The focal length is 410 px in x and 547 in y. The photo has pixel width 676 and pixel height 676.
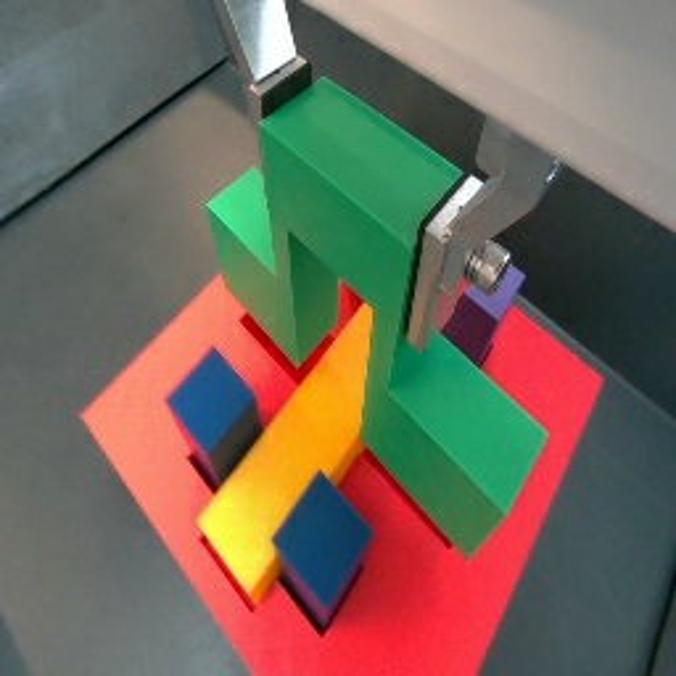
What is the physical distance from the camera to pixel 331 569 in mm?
160

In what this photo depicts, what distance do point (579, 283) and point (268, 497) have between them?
0.267 metres

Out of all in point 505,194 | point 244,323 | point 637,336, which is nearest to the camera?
point 505,194

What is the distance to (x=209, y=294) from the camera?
0.280 metres

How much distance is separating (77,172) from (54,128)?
34 mm

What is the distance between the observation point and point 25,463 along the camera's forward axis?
0.283 m

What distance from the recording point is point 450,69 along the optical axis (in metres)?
0.076

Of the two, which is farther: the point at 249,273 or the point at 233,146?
the point at 233,146

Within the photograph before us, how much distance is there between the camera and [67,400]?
0.992ft

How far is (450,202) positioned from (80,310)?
12.78 inches

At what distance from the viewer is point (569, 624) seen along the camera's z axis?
254 millimetres

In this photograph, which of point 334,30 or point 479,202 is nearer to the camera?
point 479,202

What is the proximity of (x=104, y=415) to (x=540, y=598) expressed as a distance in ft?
0.925

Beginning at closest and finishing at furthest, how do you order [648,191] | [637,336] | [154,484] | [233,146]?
[648,191]
[154,484]
[637,336]
[233,146]

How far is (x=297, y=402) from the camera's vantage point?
0.218 m

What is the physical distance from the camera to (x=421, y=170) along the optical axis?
0.397 ft

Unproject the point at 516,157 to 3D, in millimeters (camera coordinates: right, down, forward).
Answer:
(39, -28, 86)

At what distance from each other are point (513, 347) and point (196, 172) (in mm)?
309

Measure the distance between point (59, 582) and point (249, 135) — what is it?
1.082 ft

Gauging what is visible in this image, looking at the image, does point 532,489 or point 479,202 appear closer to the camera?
point 479,202

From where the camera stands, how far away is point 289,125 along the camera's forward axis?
132 mm

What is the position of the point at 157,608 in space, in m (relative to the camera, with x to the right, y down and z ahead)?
(-0.106, 0.125, 0.250)

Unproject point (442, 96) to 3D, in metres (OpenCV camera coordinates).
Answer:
(0.089, -0.144, 0.325)
